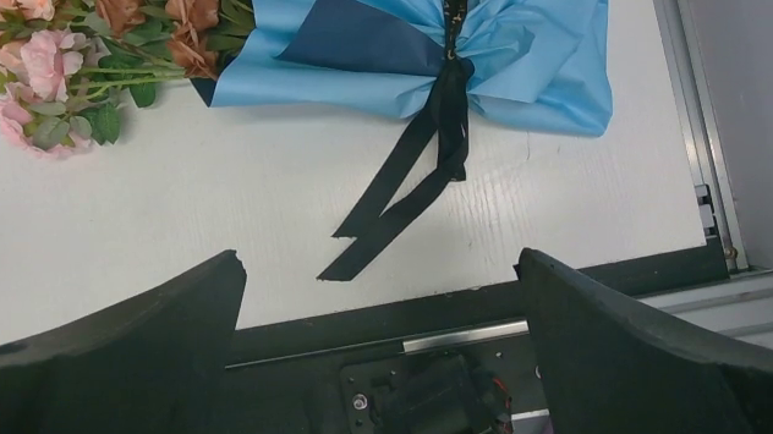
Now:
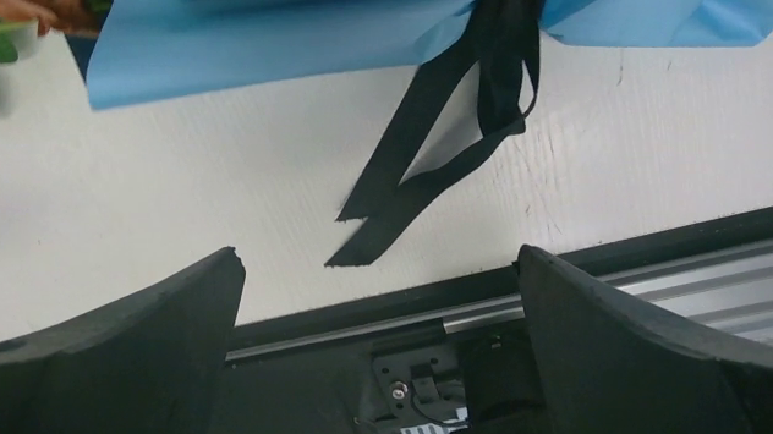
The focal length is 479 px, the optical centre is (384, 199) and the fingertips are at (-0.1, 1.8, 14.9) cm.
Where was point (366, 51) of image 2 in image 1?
[368, 97]
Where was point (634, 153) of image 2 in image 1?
[542, 207]
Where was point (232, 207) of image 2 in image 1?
[256, 221]
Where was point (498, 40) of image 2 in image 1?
[443, 104]
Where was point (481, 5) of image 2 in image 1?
[435, 85]
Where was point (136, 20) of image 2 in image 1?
[247, 62]
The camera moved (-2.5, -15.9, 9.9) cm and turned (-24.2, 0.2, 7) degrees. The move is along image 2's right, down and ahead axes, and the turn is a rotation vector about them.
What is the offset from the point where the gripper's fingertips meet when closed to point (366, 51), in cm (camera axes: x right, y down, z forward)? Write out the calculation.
Match in image 1: (368, 97)
Lens distortion: small
Without the rotation = (368, 97) rotated by (24.2, -0.2, -7) degrees = (334, -147)
Shift in y = -147 - 51 = -198 px
Pixels from centre = -147 - 199 = -346 px
Depth = (focal length · move down - pixels from centre · move ahead) / shift = (479 · (-15.9) - (-346) · 9.9) / (-198) = (-7616.1 - (-3425.4)) / (-198) = -4190.7 / (-198) = 21.2 cm
Right of the camera = (x - centre x) · depth / focal length = (366 - 384) · 21.2 / 479 = -0.8 cm
Down from the camera = (y - centre y) · depth / focal length = (51 - 199) · 21.2 / 479 = -6.6 cm
Offset = (right, down, depth) - fingertips = (-0.8, -6.6, 21.2) - (-0.1, 1.8, 14.9) = (-0.7, -8.4, 6.3) cm
Between the fingers? no
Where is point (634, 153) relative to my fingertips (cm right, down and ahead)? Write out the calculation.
Match in image 1: (542, 207)
Lens distortion: small
Without the rotation = (542, 207) rotated by (24.2, -0.2, -7) degrees = (542, -28)
Shift in y = -28 - 153 = -181 px
Pixels from centre = -28 - 199 = -227 px
Depth = (focal length · move down - pixels from centre · move ahead) / shift = (479 · (-15.9) - (-227) · 9.9) / (-181) = (-7616.1 - (-2247.3)) / (-181) = -5368.8 / (-181) = 29.7 cm
Right of the camera ≈ 15.7 cm
Down from the camera ≈ -2.9 cm
Offset = (right, down, depth) - fingertips = (15.7, -2.9, 29.7) - (-0.1, 1.8, 14.9) = (15.8, -4.7, 14.8) cm
Between the fingers? no
